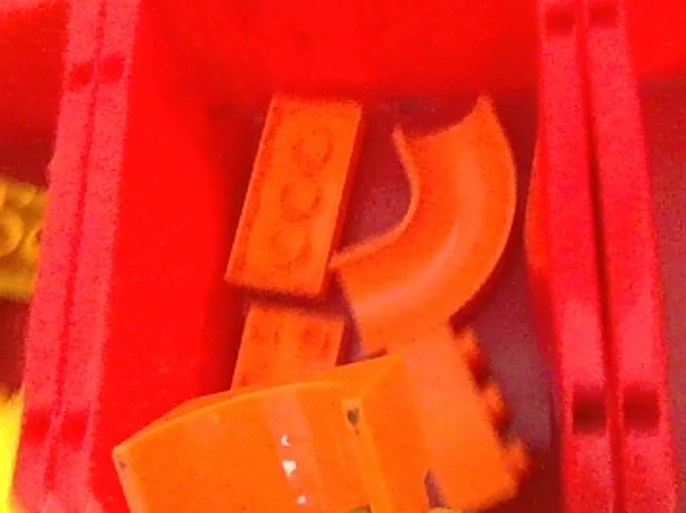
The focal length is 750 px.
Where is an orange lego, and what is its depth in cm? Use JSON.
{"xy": [312, 137], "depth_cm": 24.5}
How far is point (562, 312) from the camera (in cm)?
15.4
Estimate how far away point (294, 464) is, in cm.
9.2
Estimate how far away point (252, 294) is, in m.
0.243
